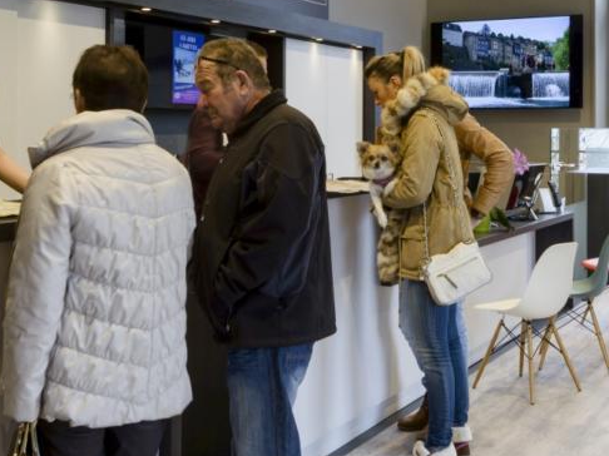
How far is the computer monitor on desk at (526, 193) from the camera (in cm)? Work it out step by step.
Opposite edges: (532, 164), (518, 221)
Actual span ≈ 35.6 cm
Span in the image = √((532 − 518)² + (221 − 164)²) = 59 px
Focal length ≈ 970 px
Depth = focal length × actual span ÷ span in the image = 970 × 35.6 ÷ 59 = 585.3 cm
